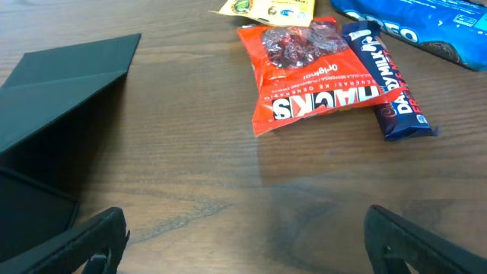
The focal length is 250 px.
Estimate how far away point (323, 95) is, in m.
0.198
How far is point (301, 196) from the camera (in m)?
0.189
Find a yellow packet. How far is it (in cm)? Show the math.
Position in the image: (276, 12)
Edges: (219, 13), (313, 13)
Apparent size = 313 - 219 = 94 px
Actual size ≈ 10.7 cm
Distance = focal length × actual size / apparent size = 250 × 10.7 / 94 = 28.5 cm
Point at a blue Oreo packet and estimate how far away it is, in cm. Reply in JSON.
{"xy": [440, 25], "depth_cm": 21.1}
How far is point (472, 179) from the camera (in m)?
0.173
